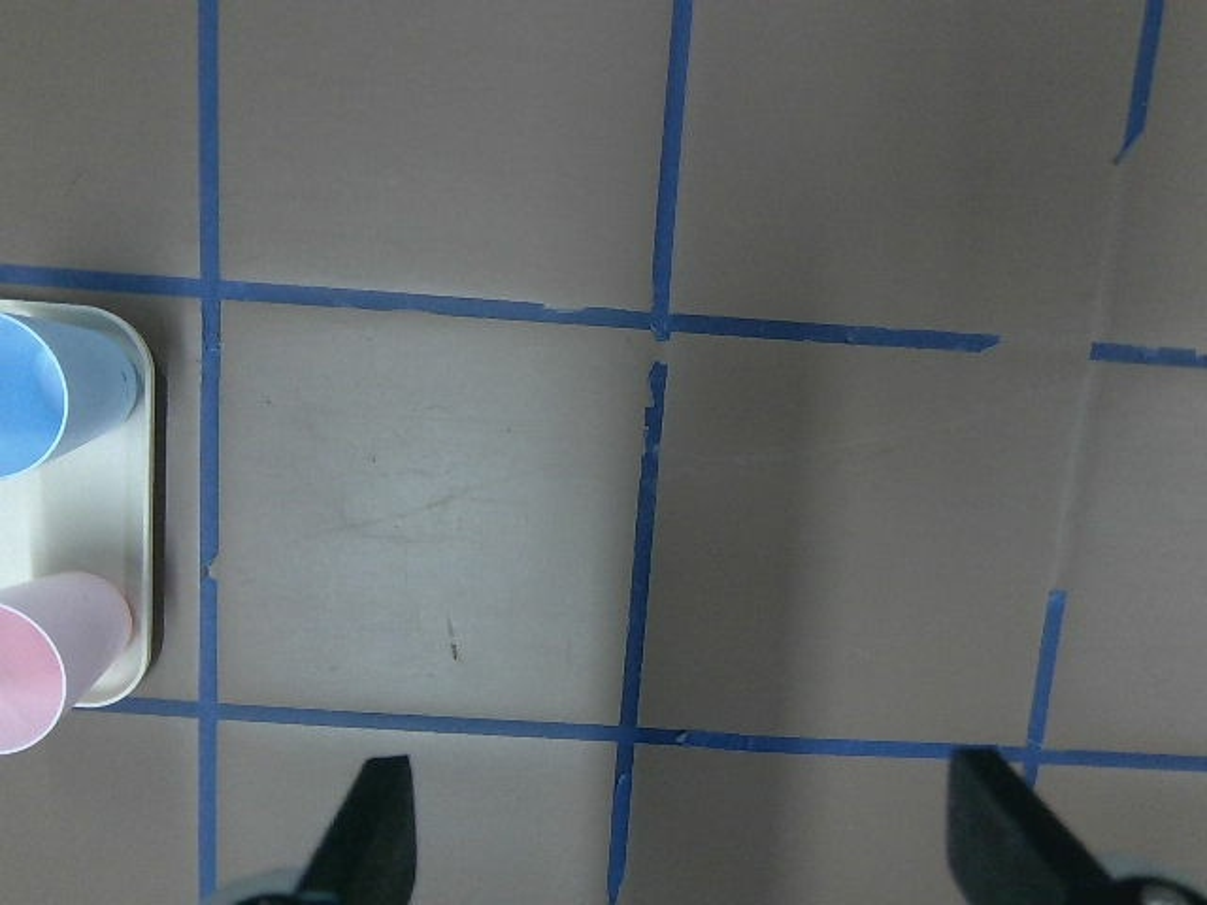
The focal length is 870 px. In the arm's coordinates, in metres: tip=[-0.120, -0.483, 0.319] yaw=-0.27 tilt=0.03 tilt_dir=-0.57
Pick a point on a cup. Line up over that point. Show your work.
Cup: pixel (65, 623)
Spot straight below the gripper: (617, 487)
Offset right in the image ≈ -0.272 m
Offset up in the image ≈ -0.048 m
Image right, in the arm's axes = (cos(yaw), sin(yaw)) = (cos(-0.27), sin(-0.27)) = (0.964, -0.267)
Image up, in the arm's axes = (-sin(yaw), cos(yaw)) = (0.267, 0.964)
Move = offset right × image right + offset up × image up = -0.272 × (0.964, -0.267) + (-0.048) × (0.267, 0.964) = (-0.275, 0.026) m
Target = tip + move = (-0.120, -0.483) + (-0.275, 0.026) = (-0.395, -0.457) m
Distance to move = √((-0.275)² + 0.026²) = 0.276 m
Lined up to begin with (within 0.02 m)? 0.276 ≥ 0.02, so no
